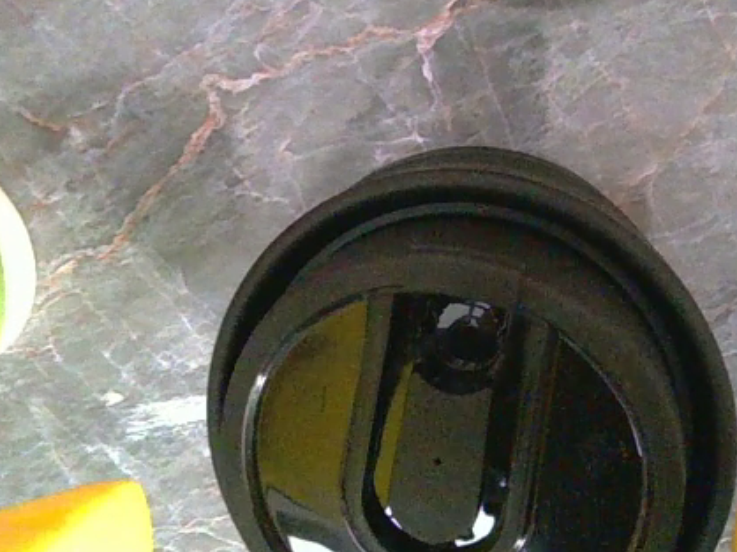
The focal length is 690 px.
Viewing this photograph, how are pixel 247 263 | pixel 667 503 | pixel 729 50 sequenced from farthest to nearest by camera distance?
1. pixel 247 263
2. pixel 729 50
3. pixel 667 503

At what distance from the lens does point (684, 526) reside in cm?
10.8

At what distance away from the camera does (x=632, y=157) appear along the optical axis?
0.473 feet

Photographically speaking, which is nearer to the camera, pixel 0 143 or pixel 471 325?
pixel 471 325

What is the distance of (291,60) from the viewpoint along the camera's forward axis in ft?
0.492

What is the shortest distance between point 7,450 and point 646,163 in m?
0.174

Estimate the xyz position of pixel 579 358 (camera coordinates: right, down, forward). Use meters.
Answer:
(0.031, 0.012, 0.098)

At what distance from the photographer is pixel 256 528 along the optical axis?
0.363ft

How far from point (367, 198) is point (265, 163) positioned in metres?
0.055

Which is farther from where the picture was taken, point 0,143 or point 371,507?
point 0,143

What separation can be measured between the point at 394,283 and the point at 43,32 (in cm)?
10.9

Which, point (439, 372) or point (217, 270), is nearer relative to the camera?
point (439, 372)

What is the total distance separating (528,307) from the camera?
97 mm

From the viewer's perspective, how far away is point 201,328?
171 millimetres

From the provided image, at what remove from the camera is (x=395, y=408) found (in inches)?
4.08

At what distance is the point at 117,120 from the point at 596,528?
0.130 metres

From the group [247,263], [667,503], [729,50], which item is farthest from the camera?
[247,263]

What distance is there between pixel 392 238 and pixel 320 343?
0.74 inches

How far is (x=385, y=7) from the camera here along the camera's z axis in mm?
144

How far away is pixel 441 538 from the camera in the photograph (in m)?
0.107

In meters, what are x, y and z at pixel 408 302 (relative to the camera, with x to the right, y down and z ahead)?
(0.006, 0.004, 0.100)

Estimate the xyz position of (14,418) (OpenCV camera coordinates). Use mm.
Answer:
(-89, 36, 186)

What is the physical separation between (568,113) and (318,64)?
5.5 cm
